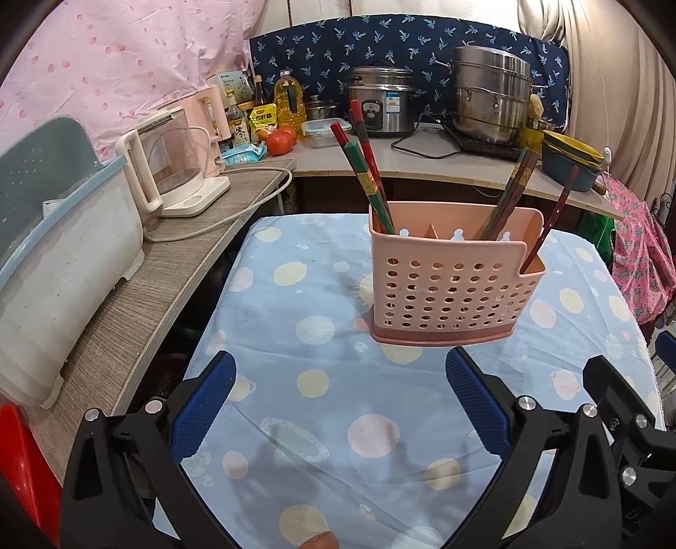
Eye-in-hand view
Question: does the camera sit more than 0.25 m from pixel 165,175
Reply YES or NO.
Answer: YES

Question: What's the depth of the pink caddy @ 453,292 in this frame in metres?
Answer: 0.225

Question: From the camera, how far is pixel 445,449 in metres?
Answer: 0.191

Question: depth check: pixel 224,98 vs the table @ 321,443, which is farther
Answer: pixel 224,98

Question: For this image, determine the depth of pixel 444,140. Report lengths in metres.
Answer: 0.792

